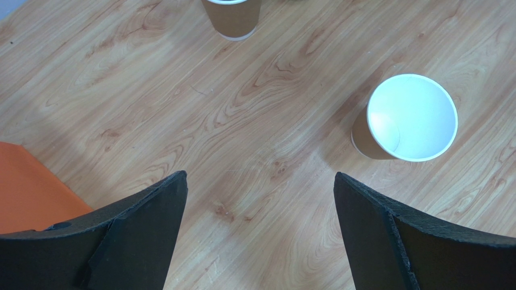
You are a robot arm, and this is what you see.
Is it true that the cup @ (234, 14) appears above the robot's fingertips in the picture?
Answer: Yes.
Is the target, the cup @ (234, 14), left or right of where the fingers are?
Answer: It's left for the cup @ (234, 14).
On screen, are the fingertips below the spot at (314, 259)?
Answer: No.
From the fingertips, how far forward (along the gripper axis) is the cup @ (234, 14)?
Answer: Roughly 23.4 centimeters ahead of the tips.
